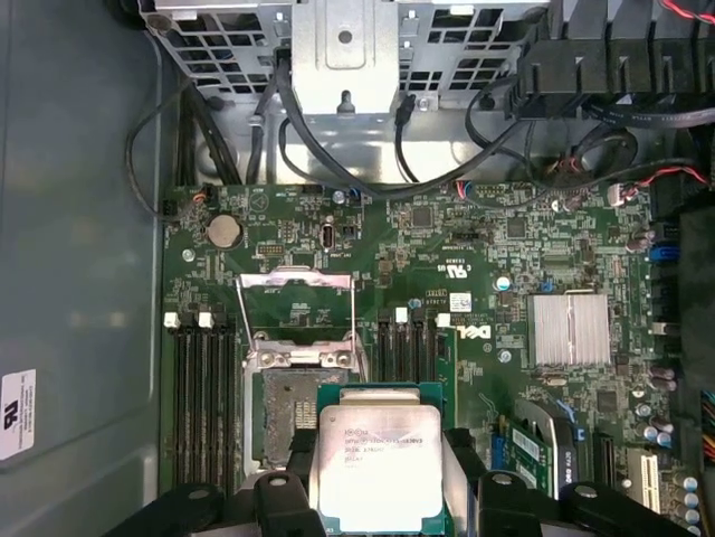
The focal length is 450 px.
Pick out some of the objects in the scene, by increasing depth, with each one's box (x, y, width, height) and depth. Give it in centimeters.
metal CPU socket: [318, 405, 124, 128], 15.3 cm
black cable: [582, 102, 133, 28], 20.5 cm
black cable: [124, 78, 69, 145], 23.9 cm
silver heatsink: [528, 294, 82, 72], 25.8 cm
black memory slot: [422, 318, 15, 63], 26.4 cm
black cable: [465, 75, 68, 103], 26.5 cm
black memory slot: [410, 309, 16, 74], 26.5 cm
black memory slot: [173, 330, 15, 156], 26.6 cm
black memory slot: [394, 323, 16, 58], 26.6 cm
black memory slot: [220, 330, 17, 166], 26.6 cm
black memory slot: [375, 310, 15, 71], 26.7 cm
black cable: [572, 123, 67, 52], 26.8 cm
black memory slot: [207, 330, 13, 153], 26.9 cm
black memory slot: [188, 329, 15, 153], 27.0 cm
green motherboard: [161, 186, 507, 305], 27.3 cm
black cable: [394, 94, 26, 89], 28.3 cm
black cable: [187, 85, 55, 100], 29.0 cm
black cable: [246, 77, 31, 108], 29.4 cm

